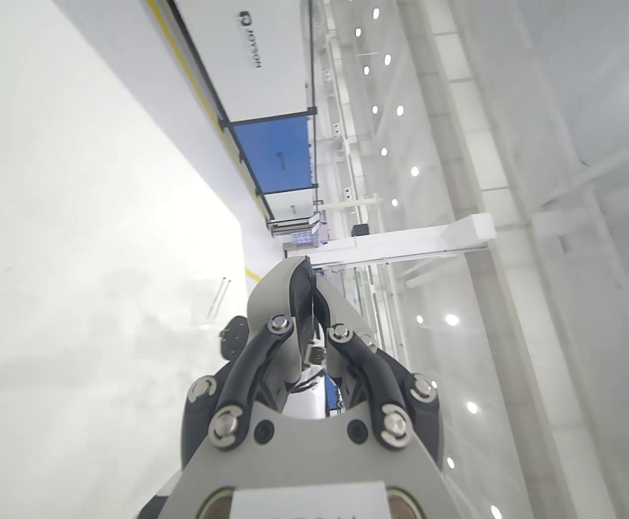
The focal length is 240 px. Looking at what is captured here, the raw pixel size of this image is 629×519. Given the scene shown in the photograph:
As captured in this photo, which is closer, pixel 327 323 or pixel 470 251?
pixel 327 323

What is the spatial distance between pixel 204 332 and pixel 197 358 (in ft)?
0.187

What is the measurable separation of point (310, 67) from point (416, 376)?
2585 millimetres

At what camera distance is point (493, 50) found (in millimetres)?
2832

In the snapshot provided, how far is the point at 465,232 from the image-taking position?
3.198m

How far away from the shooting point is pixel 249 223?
9.370 feet

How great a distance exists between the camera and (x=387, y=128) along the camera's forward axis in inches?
192.67

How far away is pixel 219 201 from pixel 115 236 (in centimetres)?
38.9

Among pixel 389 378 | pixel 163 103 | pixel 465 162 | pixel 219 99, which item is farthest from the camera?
pixel 465 162

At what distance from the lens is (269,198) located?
342.8cm

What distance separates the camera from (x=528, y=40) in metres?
2.385

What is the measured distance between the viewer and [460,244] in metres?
3.327

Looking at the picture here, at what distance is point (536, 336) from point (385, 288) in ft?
9.632

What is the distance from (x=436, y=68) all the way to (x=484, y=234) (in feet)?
10.239

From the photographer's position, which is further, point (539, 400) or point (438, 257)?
point (438, 257)

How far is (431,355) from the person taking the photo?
4.459 meters

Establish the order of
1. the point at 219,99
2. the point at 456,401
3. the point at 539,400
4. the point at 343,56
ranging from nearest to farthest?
1. the point at 219,99
2. the point at 539,400
3. the point at 456,401
4. the point at 343,56

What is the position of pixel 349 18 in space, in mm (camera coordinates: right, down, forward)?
(860, -6066, 5103)

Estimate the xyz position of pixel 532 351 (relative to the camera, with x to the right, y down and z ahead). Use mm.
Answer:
(2625, 907, 2585)

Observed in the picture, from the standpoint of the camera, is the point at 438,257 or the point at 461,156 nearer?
the point at 461,156

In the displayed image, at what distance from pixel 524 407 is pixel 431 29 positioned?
5.801 metres

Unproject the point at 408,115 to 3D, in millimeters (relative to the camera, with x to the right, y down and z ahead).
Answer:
(1893, -3135, 4319)

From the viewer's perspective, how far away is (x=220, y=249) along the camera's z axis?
2.005 ft
